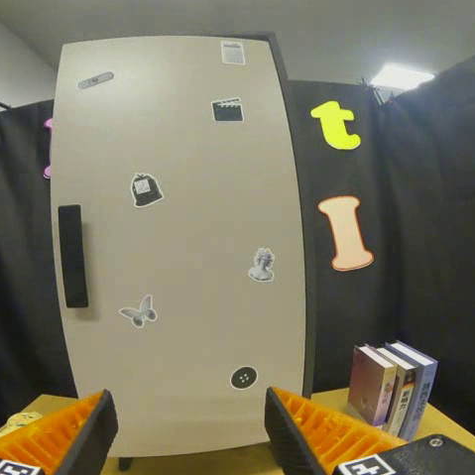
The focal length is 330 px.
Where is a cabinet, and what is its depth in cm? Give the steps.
Location: (178, 245)
Opposite edges: (55, 254), (305, 232)
Size in pixels = sqrt((305 - 55)^2 + (254 - 232)^2) = 251 px
Real size ≈ 34.0 cm
Depth = focal length * real size / size in pixels = 330 * 34.0 / 251 = 44.7 cm
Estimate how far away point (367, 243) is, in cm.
111.0
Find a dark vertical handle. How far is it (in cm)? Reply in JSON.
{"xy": [72, 256], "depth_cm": 40.3}
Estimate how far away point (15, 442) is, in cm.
8.6
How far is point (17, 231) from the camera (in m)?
1.147
